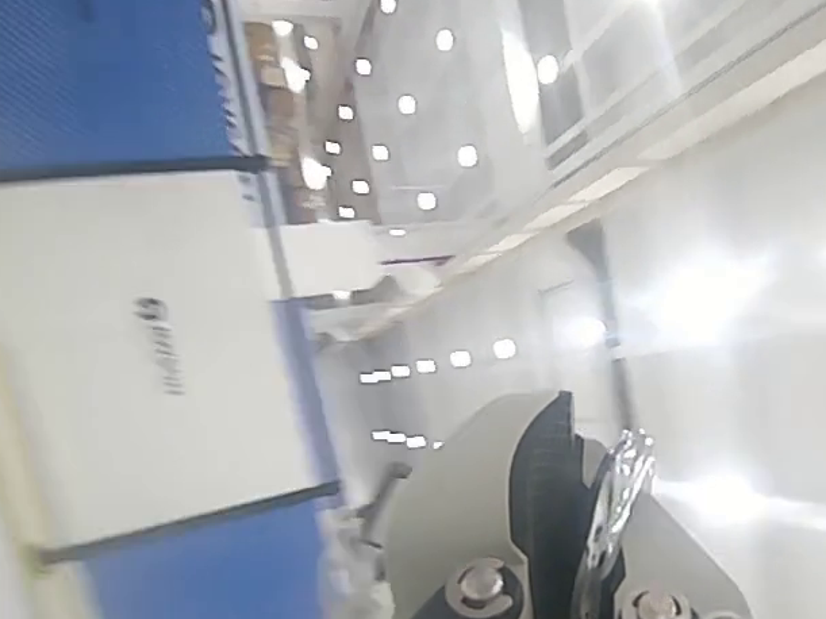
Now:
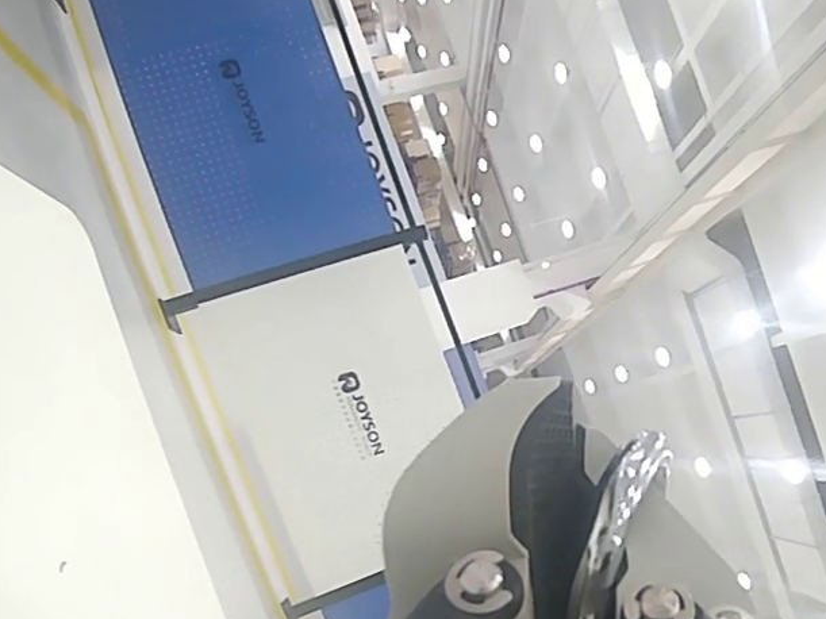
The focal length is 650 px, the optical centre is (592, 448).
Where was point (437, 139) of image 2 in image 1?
[299, 73]
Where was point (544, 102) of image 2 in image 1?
[422, 64]
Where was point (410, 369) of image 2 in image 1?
[228, 311]
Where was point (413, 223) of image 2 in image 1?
[254, 153]
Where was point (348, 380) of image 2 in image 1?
[149, 307]
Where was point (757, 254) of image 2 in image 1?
[610, 266]
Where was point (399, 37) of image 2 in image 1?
out of view
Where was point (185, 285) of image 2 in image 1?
out of view
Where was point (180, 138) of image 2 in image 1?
out of view
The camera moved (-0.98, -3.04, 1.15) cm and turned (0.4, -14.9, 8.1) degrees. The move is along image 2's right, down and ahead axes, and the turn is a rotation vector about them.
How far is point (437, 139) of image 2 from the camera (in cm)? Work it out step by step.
Same point in image 1: (299, 73)
Lens distortion: too large to triangulate
Depth ≈ 786.7 cm
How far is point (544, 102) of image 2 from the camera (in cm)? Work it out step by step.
Same point in image 1: (422, 64)
Lens distortion: small
Without the rotation = (422, 64) rotated by (-0.4, 14.9, -8.1) degrees = (545, 101)
Shift in x = 545 - 544 = 1 px, too small to triangulate
Depth ≈ 744.8 cm
